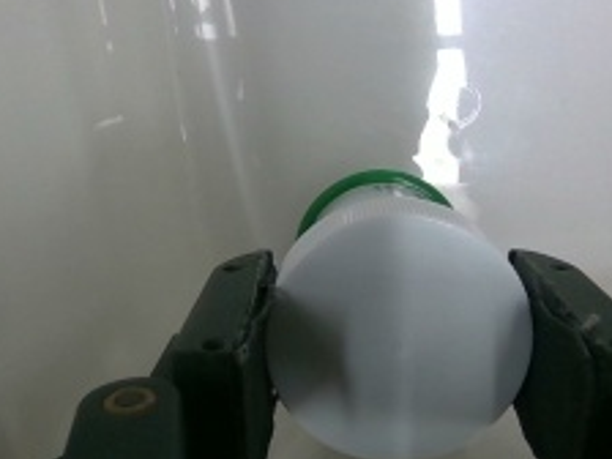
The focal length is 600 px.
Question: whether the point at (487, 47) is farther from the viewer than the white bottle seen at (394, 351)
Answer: yes

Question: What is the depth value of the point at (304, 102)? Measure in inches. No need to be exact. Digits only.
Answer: 7

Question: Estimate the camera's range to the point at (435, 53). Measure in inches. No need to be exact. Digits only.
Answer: 6

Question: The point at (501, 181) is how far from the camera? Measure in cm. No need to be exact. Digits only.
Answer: 17

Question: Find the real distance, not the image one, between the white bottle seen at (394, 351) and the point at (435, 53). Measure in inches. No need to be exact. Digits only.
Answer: 4

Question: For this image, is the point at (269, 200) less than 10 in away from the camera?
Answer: yes

